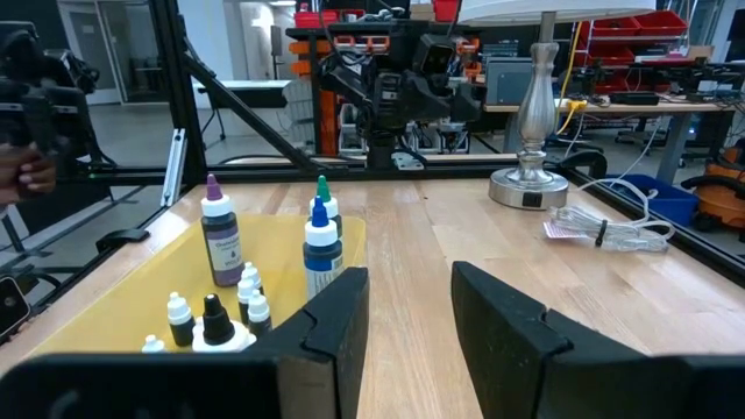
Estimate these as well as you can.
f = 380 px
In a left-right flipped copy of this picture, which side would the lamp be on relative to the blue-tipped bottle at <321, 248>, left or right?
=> Left
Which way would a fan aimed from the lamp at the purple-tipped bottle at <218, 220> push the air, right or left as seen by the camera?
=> Left
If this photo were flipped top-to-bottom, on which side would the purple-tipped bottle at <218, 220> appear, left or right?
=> Left
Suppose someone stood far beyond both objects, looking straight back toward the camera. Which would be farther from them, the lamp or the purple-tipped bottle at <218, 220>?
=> The purple-tipped bottle
